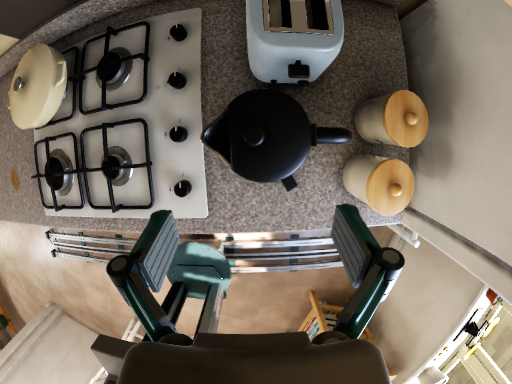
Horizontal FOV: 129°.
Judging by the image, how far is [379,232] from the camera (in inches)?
60.10

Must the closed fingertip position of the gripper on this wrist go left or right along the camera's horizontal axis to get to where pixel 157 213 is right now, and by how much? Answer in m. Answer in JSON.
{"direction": "left", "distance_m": 0.056}

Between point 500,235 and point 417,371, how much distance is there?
114.4 centimetres

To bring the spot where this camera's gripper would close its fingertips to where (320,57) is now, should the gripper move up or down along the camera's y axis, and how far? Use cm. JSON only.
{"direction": "up", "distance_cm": 22.2}

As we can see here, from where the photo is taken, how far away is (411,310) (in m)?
1.075

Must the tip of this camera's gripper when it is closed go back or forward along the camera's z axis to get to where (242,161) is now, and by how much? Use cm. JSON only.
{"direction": "forward", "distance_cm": 13.8}

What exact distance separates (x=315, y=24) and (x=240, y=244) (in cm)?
136.4

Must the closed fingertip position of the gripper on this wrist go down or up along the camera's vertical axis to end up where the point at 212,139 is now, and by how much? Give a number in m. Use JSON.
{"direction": "up", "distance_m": 0.089}

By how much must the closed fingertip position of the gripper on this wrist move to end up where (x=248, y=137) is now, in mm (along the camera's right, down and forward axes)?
(-7, -79, 111)

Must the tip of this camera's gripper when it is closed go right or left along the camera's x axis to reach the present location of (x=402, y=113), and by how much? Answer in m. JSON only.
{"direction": "right", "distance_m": 0.264}

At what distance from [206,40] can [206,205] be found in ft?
1.254

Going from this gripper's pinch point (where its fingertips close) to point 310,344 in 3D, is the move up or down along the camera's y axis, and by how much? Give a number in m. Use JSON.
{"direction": "down", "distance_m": 0.022}

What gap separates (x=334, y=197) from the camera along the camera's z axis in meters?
0.512

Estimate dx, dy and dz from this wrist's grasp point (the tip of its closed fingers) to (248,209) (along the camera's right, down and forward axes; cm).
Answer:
(-1.6, 2.1, 38.4)

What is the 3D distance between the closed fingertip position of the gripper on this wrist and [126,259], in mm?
75

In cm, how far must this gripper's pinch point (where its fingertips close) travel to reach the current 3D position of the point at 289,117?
17.0

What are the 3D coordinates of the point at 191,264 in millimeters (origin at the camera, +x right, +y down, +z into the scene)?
(-398, 447, 1318)

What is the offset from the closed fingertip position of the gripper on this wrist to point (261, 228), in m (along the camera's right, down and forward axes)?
(0.014, 0.067, 0.395)

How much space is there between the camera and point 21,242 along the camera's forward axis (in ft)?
5.273

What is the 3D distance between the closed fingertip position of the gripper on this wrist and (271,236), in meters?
1.426
